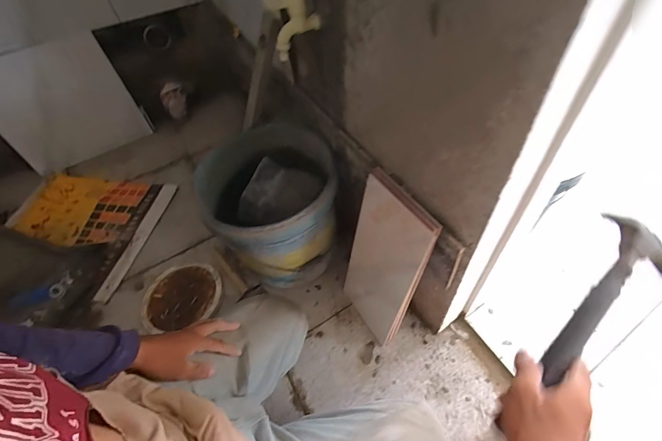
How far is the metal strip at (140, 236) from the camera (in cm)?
102.3
